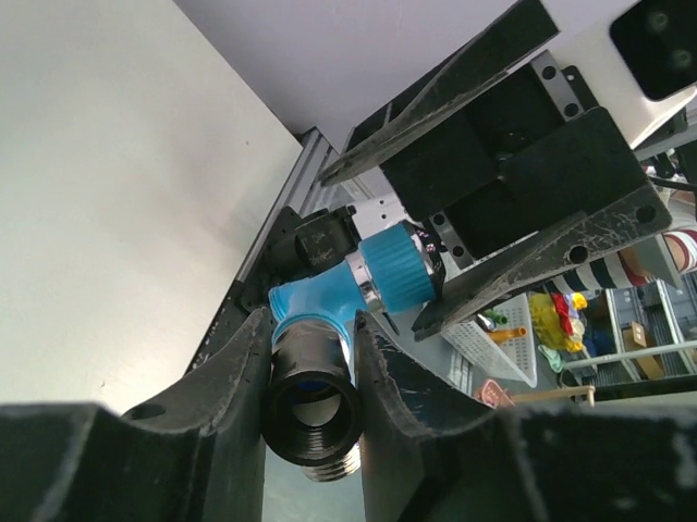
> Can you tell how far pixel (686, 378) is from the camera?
Around 380.3 centimeters.
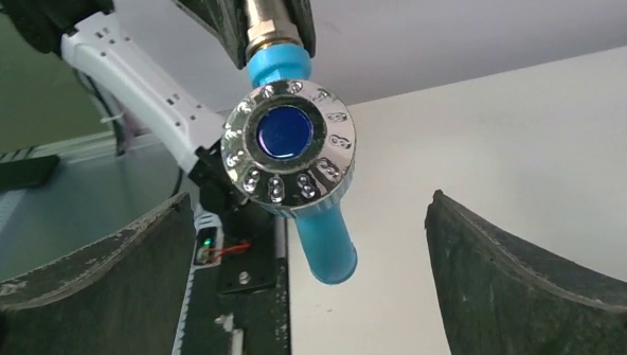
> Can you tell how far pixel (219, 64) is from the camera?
Around 79.5 centimeters.
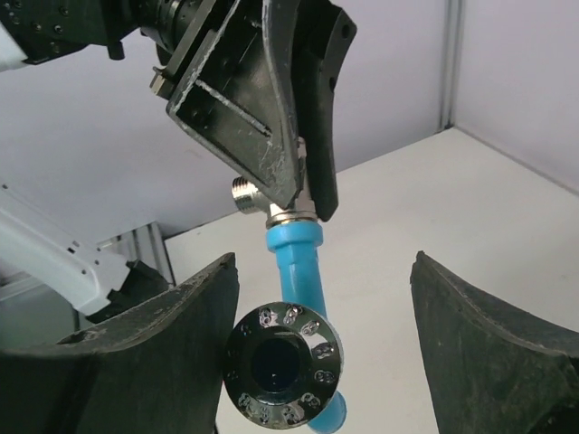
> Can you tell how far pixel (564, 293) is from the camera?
Around 51.8 centimeters.
